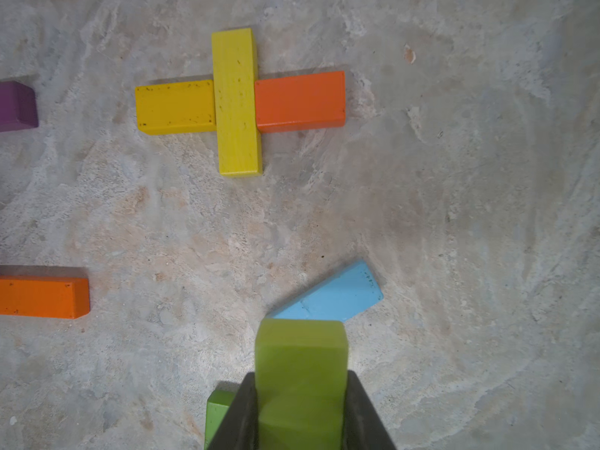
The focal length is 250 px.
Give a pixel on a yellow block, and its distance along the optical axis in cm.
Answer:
[176,107], 18.7 cm

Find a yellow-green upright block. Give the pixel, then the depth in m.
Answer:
(237, 103), 0.181 m

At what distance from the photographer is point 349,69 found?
0.186 m

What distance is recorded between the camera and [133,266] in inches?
8.26

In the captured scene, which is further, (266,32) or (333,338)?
(266,32)

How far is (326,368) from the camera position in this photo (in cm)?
7.5

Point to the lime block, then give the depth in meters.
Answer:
(301, 350), 0.074 meters

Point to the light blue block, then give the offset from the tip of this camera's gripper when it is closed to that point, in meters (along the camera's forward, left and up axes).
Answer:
(333, 297), offset (0.084, -0.024, 0.007)

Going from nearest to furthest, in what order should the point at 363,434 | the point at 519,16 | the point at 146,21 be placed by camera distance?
the point at 363,434, the point at 519,16, the point at 146,21

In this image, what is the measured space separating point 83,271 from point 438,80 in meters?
0.314

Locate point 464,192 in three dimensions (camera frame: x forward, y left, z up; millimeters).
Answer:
(178, -115, 21)

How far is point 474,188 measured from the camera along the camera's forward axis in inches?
6.99

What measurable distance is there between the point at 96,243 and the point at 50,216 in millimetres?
49

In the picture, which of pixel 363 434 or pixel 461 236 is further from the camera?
pixel 461 236

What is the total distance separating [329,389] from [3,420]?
14.06 inches

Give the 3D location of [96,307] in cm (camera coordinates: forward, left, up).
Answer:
(21.5, 17.7, -6.7)

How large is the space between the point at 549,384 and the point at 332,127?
0.232m

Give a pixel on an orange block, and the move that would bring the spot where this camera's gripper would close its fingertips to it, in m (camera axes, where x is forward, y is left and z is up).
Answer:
(299, 101), offset (0.083, 0.000, 0.133)

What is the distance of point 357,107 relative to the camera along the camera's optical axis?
0.609ft

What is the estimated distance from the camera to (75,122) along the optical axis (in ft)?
0.696

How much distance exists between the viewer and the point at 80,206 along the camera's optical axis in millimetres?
214

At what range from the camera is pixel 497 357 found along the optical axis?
0.585 ft
